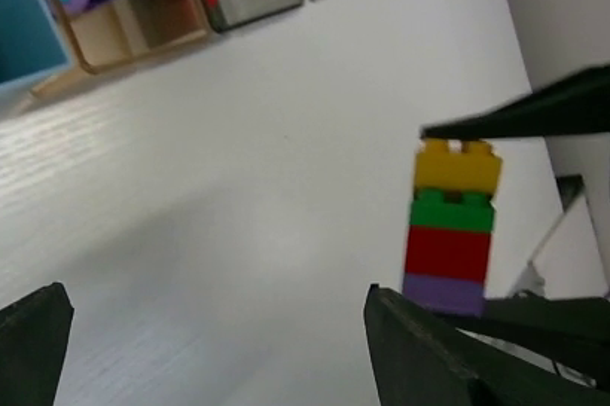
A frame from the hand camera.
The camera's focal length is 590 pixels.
How wide is the yellow brick @ (467, 168) from the gripper's point of view (cm)?
Answer: 1.6 cm
What's the span of the yellow brick @ (467, 168) along its longest direction (cm)?
Answer: 3.1 cm
From this vantage point, how far off is the purple brick @ (441, 295) (cm)?
Answer: 22.7 cm
